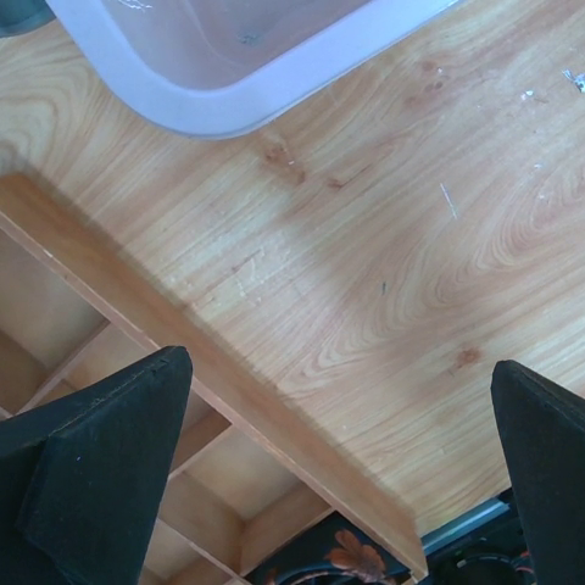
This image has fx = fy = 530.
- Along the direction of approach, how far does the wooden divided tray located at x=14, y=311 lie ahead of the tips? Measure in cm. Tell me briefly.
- Still 10.5 cm.
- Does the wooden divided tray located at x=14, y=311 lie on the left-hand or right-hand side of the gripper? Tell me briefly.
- Looks like left.
